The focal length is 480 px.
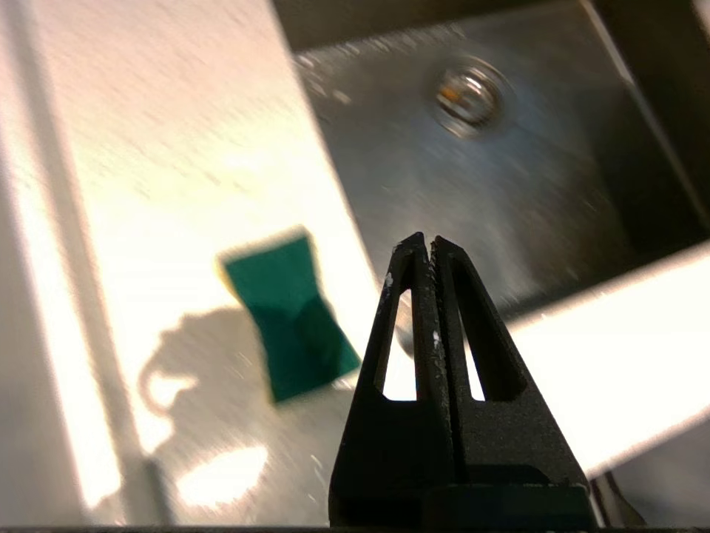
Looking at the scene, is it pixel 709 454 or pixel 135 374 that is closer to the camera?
pixel 135 374

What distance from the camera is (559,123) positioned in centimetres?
57.6

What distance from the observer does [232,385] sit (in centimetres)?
26.5

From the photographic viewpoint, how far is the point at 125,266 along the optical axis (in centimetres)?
27.6

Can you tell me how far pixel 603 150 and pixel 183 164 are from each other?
1.625 ft

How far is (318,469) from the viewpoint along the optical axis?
258 mm

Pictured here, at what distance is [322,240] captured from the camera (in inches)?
11.56

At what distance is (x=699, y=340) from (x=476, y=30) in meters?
0.488

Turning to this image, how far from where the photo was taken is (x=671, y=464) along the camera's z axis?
2.495 feet

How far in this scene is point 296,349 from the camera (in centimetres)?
27.2

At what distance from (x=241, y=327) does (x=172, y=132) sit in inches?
5.06

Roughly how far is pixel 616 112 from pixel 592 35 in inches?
4.92

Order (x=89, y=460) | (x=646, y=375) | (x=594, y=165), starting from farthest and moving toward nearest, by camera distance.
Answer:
(x=594, y=165), (x=646, y=375), (x=89, y=460)

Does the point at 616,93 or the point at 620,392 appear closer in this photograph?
the point at 620,392

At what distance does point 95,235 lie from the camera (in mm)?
277

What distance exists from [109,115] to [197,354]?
0.507 feet

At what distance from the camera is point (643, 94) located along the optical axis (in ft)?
1.945

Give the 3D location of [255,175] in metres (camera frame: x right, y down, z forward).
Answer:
(-0.060, -0.056, 0.302)

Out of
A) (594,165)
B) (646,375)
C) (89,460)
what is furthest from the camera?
(594,165)

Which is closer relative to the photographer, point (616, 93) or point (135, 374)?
point (135, 374)

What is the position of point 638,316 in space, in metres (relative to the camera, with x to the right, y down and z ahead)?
(0.179, 0.032, 0.292)

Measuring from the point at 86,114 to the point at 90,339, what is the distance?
0.139m

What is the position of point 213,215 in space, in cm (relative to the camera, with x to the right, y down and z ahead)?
(-8.3, -3.0, 29.1)
